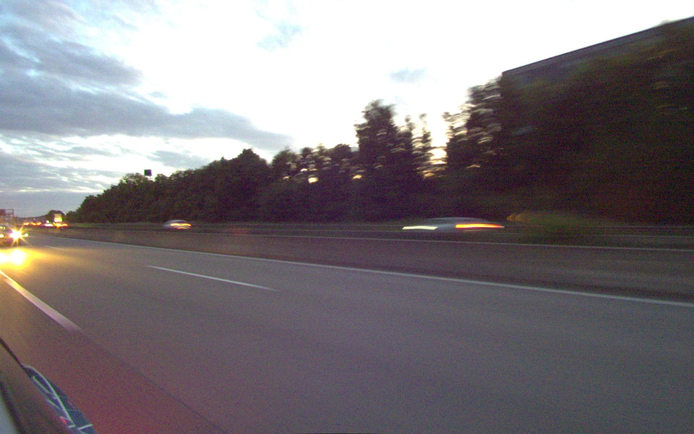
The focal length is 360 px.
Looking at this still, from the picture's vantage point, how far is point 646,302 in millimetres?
6148

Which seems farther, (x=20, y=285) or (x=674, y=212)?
(x=674, y=212)

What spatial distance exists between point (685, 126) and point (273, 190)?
46.8 meters

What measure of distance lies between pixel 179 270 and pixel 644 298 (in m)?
11.5

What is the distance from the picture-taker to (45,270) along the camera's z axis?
468 inches

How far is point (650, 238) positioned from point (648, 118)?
21699mm

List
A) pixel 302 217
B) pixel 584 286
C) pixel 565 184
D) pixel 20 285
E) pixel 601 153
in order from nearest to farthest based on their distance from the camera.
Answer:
pixel 584 286
pixel 20 285
pixel 601 153
pixel 565 184
pixel 302 217

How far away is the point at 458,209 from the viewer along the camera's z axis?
34881mm

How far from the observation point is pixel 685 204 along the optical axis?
2337 centimetres

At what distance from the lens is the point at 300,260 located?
13.1 meters

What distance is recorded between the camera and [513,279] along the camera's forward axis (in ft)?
27.2

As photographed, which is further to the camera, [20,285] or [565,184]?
[565,184]

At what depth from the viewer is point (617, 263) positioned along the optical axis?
7216mm

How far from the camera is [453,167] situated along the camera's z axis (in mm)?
40409

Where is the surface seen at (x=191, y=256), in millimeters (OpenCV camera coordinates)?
(-6629, 1744, 15887)

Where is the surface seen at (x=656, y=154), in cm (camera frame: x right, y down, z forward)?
(2134, -404, 2448)

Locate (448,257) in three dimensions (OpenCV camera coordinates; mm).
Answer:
(2819, 1071, 9541)

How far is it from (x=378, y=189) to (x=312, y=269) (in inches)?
1263

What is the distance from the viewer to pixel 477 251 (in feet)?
29.5

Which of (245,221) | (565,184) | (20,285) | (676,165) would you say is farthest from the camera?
(245,221)

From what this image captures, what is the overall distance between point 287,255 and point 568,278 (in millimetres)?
9091

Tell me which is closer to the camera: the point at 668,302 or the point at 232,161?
the point at 668,302

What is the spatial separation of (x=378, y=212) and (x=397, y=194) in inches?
119
